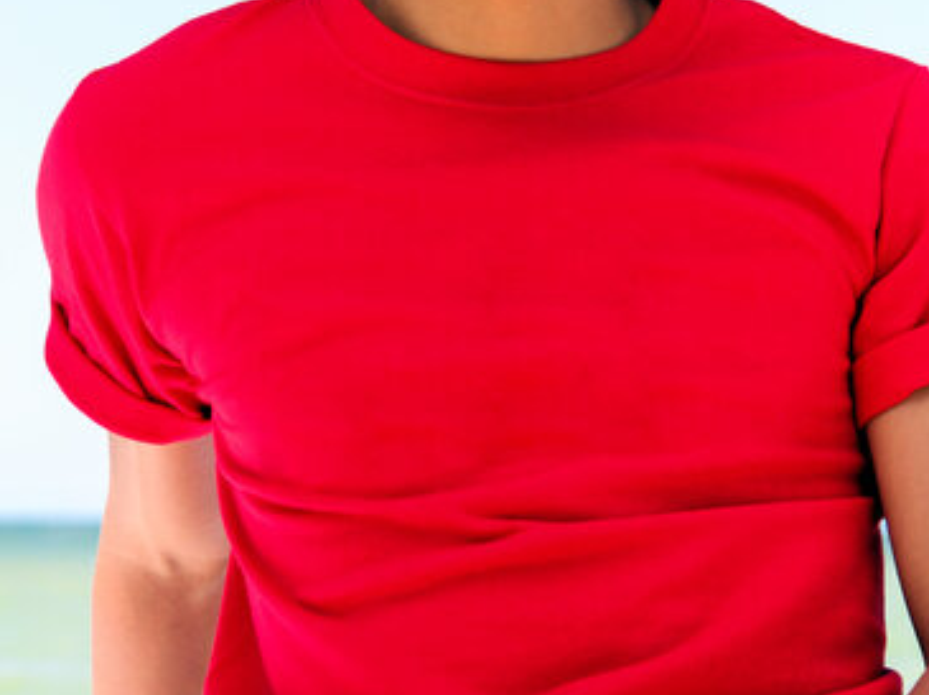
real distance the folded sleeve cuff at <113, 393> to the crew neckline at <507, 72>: 0.28 m
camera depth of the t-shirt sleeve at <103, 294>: 1.49 m
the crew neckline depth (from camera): 1.39 m
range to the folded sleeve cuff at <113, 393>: 1.52 m
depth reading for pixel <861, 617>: 1.36 m
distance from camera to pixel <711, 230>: 1.36 m
